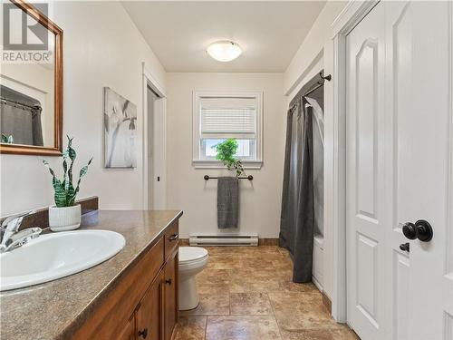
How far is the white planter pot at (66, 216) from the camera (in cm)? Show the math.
Endpoints: (48, 217), (81, 217)
Real size: about 14.7 cm
Size in the image = 81 - 48 = 33 px
Focal length: about 260 px
Depth = focal length * real size / size in the image = 260 * 14.7 / 33 = 115.8 cm
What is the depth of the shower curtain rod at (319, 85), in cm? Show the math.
Endpoints: (304, 94), (331, 75)
Real size: about 28.8 cm
Size in the image = sqrt((331 - 304)^2 + (94 - 75)^2) = 33 px
Depth = focal length * real size / size in the image = 260 * 28.8 / 33 = 226.9 cm
